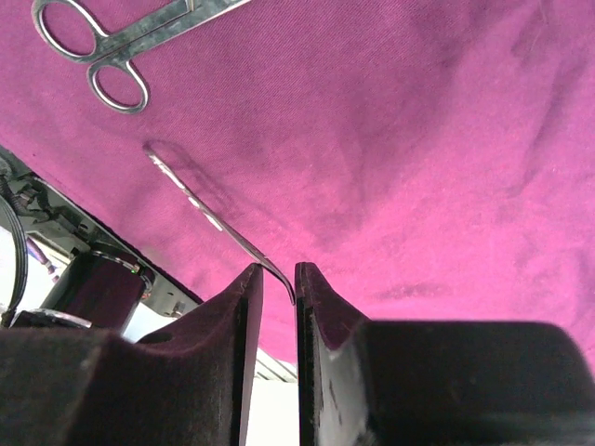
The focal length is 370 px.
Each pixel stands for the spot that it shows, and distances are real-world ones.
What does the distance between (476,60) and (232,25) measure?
0.088 m

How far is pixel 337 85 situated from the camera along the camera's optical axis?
144mm

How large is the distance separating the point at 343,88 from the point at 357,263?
12.8cm

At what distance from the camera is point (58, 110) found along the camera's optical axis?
0.184 metres

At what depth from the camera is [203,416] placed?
0.061 metres

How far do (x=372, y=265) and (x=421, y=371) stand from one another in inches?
8.39

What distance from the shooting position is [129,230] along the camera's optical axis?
0.886ft

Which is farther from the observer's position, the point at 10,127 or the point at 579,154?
the point at 10,127

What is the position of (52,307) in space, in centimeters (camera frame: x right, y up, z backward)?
(-17.3, -5.7, -25.4)

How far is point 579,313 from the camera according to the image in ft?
0.764

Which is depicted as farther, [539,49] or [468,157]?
[468,157]

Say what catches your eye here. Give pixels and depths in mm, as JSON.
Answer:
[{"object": "smaller steel instrument", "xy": [202, 206], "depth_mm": 224}]

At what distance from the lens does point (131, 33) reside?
0.143 m

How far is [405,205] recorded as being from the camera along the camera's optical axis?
0.189 metres

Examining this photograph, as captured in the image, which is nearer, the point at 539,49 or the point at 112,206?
the point at 539,49

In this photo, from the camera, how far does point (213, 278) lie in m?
0.305

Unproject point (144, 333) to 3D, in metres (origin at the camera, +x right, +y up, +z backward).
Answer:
(-0.198, -0.138, -0.469)

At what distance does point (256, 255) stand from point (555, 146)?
0.589ft
